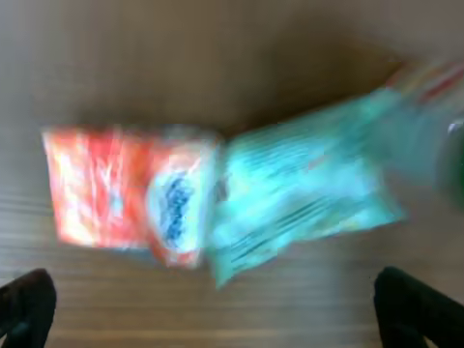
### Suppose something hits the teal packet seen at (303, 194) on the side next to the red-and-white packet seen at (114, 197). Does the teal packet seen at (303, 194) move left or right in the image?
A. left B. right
B

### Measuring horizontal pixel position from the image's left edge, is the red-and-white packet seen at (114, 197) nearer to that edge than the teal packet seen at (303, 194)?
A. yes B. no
A

